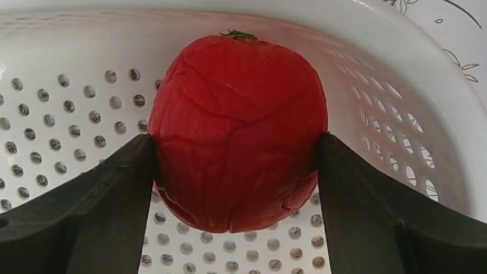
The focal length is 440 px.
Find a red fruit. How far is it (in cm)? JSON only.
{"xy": [238, 119], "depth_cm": 12.8}
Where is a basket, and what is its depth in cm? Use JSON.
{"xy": [26, 66], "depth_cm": 18.8}
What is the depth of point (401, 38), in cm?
9.5
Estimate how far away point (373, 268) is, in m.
0.085
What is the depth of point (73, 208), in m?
0.084
